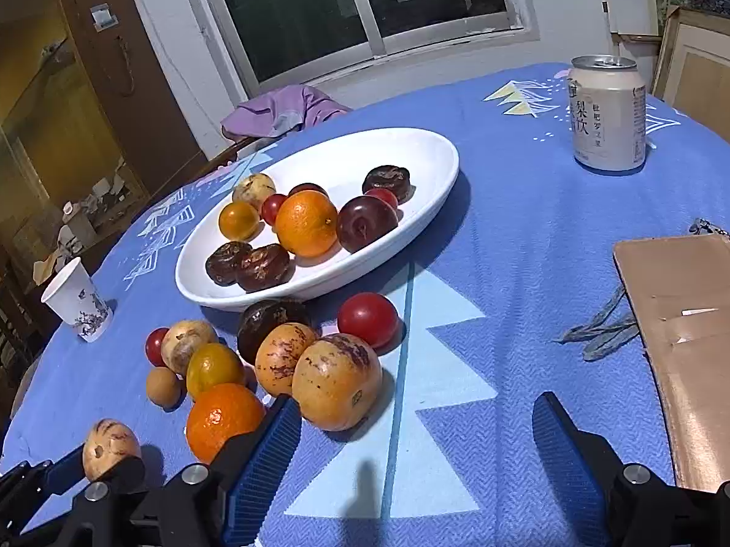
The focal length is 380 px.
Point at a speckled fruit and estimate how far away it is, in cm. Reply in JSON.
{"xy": [278, 356], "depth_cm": 17.2}
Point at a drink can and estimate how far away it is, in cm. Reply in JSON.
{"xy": [605, 84], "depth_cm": 21.6}
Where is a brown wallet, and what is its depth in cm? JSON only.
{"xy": [707, 359], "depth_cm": 13.4}
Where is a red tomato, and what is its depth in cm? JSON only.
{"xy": [366, 314], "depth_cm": 19.0}
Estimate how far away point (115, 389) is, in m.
0.245
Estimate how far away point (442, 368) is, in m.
0.185
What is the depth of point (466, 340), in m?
0.193
